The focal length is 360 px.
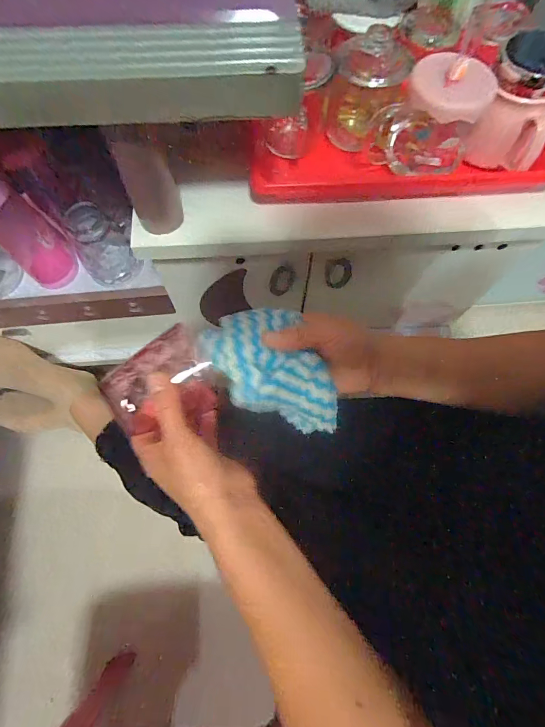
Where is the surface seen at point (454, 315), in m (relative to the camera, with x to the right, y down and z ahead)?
(0.350, -0.093, 0.694)

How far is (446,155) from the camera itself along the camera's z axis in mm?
432

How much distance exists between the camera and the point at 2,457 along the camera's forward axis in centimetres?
64.5

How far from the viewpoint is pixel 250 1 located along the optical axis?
0.512 m

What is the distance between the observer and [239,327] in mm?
306

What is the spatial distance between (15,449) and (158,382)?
56.2 cm

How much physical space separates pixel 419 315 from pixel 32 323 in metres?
0.690

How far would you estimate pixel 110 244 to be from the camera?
511mm

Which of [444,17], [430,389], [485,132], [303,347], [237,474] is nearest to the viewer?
[237,474]

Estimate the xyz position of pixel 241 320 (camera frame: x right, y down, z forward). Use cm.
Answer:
(-2.7, -3.7, 31.3)

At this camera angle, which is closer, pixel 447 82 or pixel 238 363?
pixel 238 363

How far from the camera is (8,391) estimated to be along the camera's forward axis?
646 mm

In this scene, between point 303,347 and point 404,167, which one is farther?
point 404,167

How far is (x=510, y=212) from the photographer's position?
44.4 centimetres

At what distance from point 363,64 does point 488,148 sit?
0.574ft

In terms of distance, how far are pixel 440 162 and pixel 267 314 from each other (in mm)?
312

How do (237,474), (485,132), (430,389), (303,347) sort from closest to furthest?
(237,474), (303,347), (430,389), (485,132)

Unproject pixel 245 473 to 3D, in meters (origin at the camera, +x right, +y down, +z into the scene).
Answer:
(-0.022, 0.088, 0.292)

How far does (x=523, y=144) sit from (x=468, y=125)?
75 mm

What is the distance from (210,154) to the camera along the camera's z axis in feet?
1.399

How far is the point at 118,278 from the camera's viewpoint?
1.830 ft

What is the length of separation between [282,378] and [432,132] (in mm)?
333

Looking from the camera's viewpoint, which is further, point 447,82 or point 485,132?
point 485,132
